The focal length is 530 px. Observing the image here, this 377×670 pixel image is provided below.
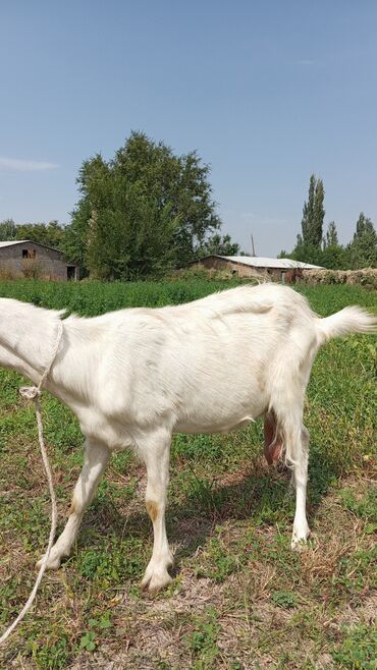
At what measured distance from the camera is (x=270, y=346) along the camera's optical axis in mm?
3277

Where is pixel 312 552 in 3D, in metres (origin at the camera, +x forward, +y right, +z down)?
(2.96, 0.69, 1.22)

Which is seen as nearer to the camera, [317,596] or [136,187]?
[317,596]

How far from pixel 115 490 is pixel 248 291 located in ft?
5.78

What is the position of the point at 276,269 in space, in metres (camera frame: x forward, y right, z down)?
(53.00, 8.84, -6.59)

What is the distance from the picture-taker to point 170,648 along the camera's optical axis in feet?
7.77

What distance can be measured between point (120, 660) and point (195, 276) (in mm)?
38060

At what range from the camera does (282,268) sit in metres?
52.1

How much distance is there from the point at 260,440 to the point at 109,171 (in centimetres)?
5117

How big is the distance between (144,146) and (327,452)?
52.6m

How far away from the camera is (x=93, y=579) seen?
2830 millimetres

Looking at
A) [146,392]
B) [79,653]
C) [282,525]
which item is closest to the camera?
[79,653]

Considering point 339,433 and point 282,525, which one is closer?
point 282,525

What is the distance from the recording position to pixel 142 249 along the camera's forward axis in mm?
32750

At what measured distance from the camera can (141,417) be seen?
2.77 m

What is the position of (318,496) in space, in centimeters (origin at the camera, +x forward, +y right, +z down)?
(381, 94, 117)

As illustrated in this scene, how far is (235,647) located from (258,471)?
6.11ft

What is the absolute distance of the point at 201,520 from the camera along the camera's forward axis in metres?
3.53

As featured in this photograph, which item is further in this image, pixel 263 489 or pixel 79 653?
pixel 263 489

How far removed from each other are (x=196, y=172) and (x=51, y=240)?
1129 inches

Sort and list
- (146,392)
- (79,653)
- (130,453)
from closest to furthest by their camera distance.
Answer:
(79,653) → (146,392) → (130,453)

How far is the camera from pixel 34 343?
8.65 ft

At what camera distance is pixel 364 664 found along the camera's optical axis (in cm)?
218
